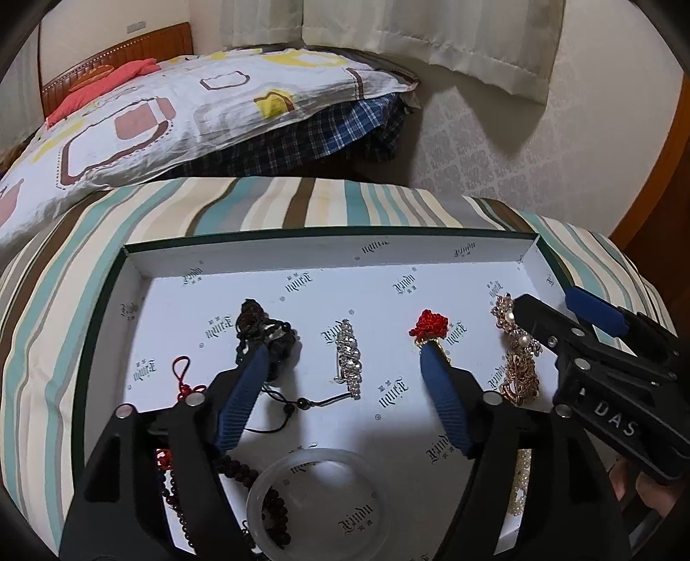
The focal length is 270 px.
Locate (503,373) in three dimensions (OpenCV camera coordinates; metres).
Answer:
(0.103, 0.062, 0.144)

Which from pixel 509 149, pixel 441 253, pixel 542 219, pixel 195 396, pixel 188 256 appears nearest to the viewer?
pixel 195 396

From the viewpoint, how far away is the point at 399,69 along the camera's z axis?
609 mm

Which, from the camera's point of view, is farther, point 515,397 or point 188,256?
point 188,256

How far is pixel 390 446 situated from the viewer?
11.6 cm

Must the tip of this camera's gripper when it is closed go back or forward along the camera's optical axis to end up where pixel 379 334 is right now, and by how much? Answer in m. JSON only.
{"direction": "forward", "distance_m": 0.025}

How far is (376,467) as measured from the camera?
0.11 m

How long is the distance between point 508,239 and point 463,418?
166 millimetres

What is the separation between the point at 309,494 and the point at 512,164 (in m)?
0.81

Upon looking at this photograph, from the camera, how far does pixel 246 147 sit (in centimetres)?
45.8

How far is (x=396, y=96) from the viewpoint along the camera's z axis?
61.3cm

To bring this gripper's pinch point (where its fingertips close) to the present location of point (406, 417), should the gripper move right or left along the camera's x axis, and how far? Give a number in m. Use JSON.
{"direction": "right", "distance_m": 0.033}

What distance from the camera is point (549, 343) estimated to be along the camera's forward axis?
9.6 cm

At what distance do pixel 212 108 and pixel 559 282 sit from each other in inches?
23.11

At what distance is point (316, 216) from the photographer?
20.8cm

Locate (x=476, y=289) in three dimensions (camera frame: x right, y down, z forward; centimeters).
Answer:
(9.9, 0.8, 18.3)

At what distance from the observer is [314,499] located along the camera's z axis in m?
0.10

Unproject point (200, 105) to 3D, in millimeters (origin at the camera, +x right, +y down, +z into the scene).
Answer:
(-286, -343, 385)

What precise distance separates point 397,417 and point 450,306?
0.276 feet

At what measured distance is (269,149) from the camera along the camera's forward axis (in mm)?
520

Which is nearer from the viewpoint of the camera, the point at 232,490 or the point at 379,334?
the point at 232,490

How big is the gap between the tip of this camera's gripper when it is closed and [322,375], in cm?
2.3

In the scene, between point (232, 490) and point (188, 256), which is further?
point (188, 256)

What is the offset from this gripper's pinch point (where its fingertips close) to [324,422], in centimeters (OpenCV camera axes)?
(-1.0, 3.9, -0.8)

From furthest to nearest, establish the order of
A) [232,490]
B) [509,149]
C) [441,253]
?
1. [509,149]
2. [441,253]
3. [232,490]

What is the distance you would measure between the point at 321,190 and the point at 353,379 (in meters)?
0.19

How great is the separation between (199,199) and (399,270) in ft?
0.69
